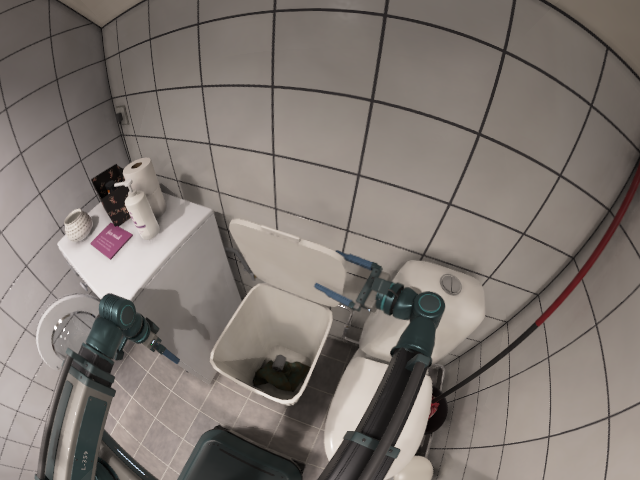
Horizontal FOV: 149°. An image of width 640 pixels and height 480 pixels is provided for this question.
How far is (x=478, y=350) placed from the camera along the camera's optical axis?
88.3 cm

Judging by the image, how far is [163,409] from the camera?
0.909 meters

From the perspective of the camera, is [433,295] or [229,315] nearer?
[433,295]

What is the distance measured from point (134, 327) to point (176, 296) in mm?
328

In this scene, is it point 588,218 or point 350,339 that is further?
point 350,339

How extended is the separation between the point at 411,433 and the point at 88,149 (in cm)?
174.5

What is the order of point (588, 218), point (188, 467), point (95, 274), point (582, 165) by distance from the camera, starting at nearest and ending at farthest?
point (582, 165) < point (588, 218) < point (95, 274) < point (188, 467)

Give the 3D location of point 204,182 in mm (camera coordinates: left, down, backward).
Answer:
(443, -220, -846)

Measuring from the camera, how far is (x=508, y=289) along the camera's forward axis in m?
0.651

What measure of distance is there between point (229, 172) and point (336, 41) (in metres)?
0.538

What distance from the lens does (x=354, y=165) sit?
0.597 metres

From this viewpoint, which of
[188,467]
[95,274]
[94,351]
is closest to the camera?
[94,351]

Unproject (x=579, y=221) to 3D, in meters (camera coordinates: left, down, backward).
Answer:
(-0.719, -0.051, -0.398)

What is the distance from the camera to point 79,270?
52.6 centimetres

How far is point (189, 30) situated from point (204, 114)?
0.929ft

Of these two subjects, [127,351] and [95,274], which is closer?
[95,274]

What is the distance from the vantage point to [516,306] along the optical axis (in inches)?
26.82

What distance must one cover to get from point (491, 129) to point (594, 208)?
16.02 inches

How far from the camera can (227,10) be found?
38.8cm

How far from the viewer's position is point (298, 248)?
562 mm

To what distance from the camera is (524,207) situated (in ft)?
1.538

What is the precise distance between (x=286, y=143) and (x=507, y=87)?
56.1 cm

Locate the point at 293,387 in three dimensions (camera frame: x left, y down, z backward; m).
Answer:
(0.137, 0.762, -1.097)
